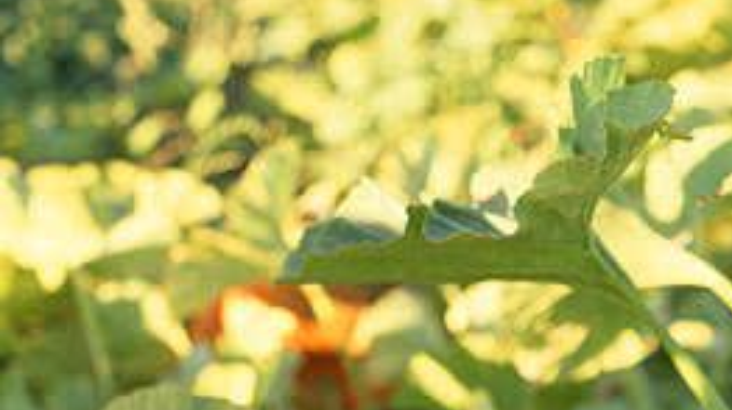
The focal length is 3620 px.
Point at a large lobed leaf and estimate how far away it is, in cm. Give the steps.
Location: (490, 227)
Edges: (291, 280), (671, 101)
Size in pixels = √((671 − 291)² + (280 − 101)²) = 420 px
Physical size ≈ 22.8 cm
Depth = focal length × physical size ÷ size in pixels = 3620 × 22.8 ÷ 420 = 196.5 cm
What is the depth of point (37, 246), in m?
2.733
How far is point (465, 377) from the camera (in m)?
2.639
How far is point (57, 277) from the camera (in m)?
2.749
